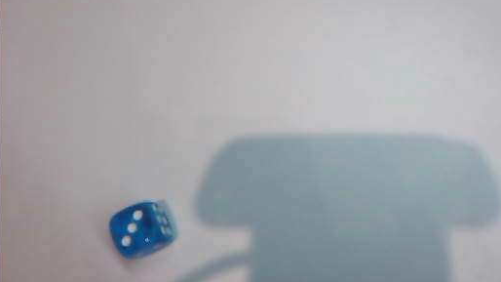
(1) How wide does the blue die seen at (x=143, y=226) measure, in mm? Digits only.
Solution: 16
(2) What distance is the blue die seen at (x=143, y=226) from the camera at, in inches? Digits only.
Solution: 4.6
